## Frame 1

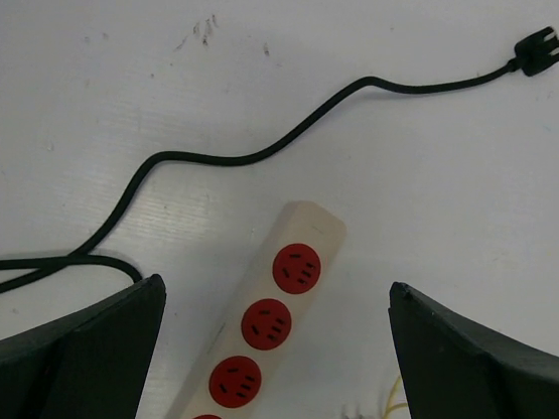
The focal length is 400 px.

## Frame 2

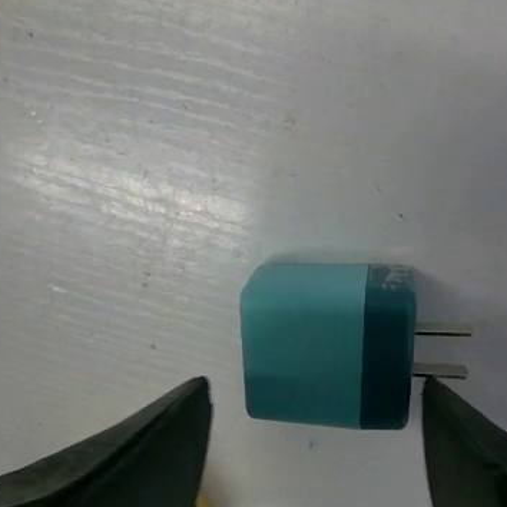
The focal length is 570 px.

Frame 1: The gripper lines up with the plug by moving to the right.
